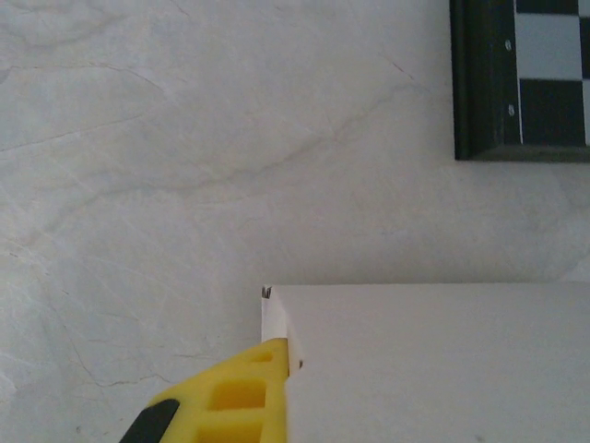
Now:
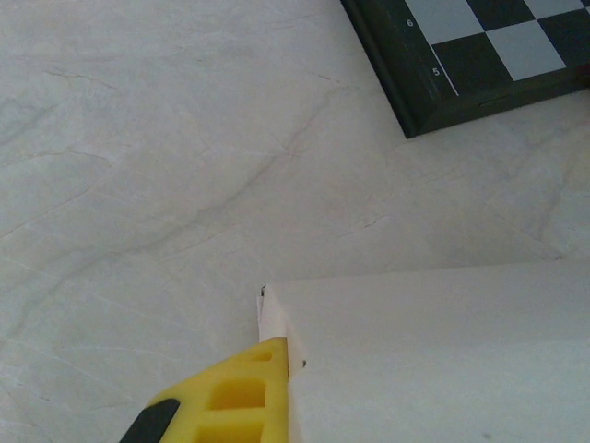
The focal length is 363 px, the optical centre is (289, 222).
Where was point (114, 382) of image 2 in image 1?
[124, 298]
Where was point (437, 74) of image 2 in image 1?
[511, 113]
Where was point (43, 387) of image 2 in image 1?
[66, 282]
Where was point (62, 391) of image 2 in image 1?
[80, 291]
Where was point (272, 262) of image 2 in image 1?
[287, 239]
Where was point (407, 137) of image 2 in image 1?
[457, 158]
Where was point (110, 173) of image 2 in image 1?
[162, 106]
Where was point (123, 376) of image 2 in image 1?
[132, 295]
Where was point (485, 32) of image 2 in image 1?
[581, 81]
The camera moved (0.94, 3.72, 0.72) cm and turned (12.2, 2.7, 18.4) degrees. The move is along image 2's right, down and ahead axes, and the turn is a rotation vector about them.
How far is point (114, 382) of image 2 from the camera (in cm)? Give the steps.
Same point in image 1: (124, 298)
Lens distortion: small
Without the rotation = (124, 298) rotated by (-12.2, -2.7, -18.4) degrees = (137, 444)
Disparity in y = 444 - 382 = 62 px
Pixels from centre = 444 - 222 = 222 px
Depth = (focal length · move down - pixels from centre · move ahead) / disparity = (363 · 3.72 - 222 · 0.72) / 62 = (1350.36 - 159.84) / 62 = 1190.52 / 62 = 19.2 cm
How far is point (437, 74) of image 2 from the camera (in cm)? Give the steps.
Same point in image 1: (511, 113)
Lens distortion: small
Without the rotation = (511, 113) rotated by (-12.2, -2.7, -18.4) degrees = (447, 138)
Disparity in y = 138 - 74 = 64 px
Pixels from centre = 138 - 222 = -84 px
Depth = (focal length · move down - pixels from centre · move ahead) / disparity = (363 · 3.72 - (-84) · 0.72) / 64 = (1350.36 - (-60.48)) / 64 = 1410.84 / 64 = 22.0 cm
